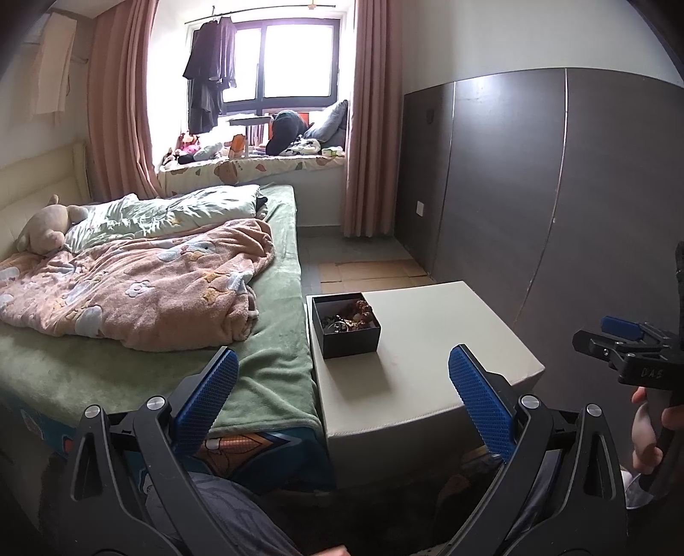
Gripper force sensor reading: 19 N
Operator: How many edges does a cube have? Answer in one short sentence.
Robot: A cube has twelve edges.
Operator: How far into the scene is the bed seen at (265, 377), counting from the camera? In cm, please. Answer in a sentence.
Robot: The z-distance from the camera to the bed seen at (265, 377) is 42.0 cm.
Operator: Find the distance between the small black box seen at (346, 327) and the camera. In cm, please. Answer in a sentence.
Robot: The small black box seen at (346, 327) has a depth from the camera of 48.8 cm.
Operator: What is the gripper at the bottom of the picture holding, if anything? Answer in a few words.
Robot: Nothing, it is empty.
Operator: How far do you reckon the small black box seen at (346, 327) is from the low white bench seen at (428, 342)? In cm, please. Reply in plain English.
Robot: Straight-line distance, the small black box seen at (346, 327) to the low white bench seen at (428, 342): 17.3 cm.
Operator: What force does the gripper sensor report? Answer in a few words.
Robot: 19 N
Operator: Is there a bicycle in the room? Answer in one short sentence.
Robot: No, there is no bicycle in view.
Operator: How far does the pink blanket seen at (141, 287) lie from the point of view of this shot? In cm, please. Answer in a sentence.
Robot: In this image, the depth of the pink blanket seen at (141, 287) is roughly 49.1 cm.
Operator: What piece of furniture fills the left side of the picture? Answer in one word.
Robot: Bed
